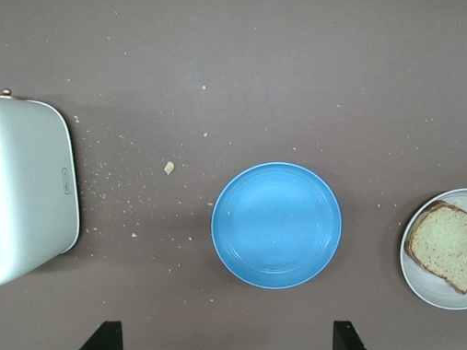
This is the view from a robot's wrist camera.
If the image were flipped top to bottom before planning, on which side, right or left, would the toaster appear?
left
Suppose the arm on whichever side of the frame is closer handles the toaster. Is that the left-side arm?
yes
